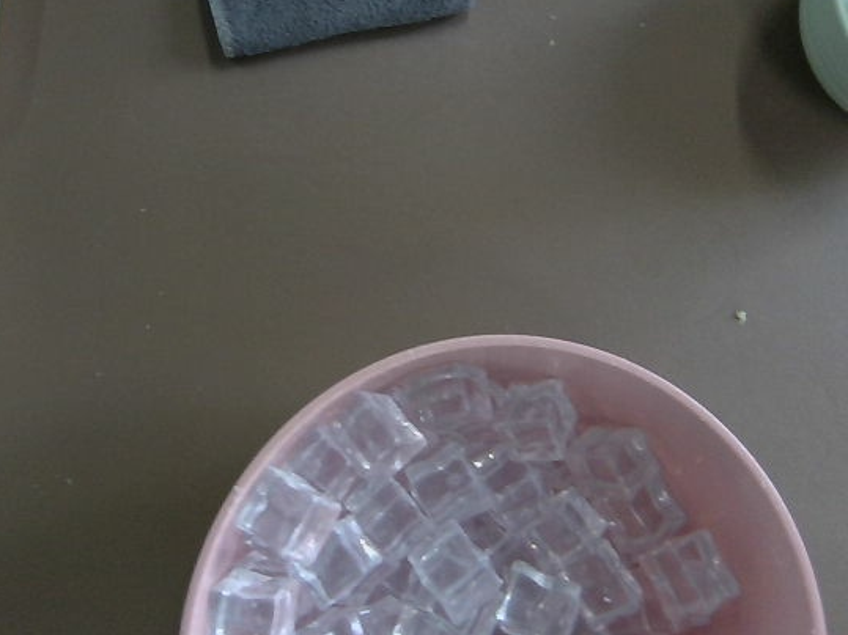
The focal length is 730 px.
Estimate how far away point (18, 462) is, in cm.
31.5
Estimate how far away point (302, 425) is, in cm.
22.6
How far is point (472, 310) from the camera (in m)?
0.333
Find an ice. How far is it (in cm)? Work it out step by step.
Pixel: (287, 519)
Opposite edges: (248, 493), (323, 540)
Apparent size = √((323 − 248)² + (540 − 493)²) = 89 px
Physical size ≈ 2.9 cm
Depth = focal length × physical size ÷ apparent size = 730 × 2.9 ÷ 89 = 23.8 cm
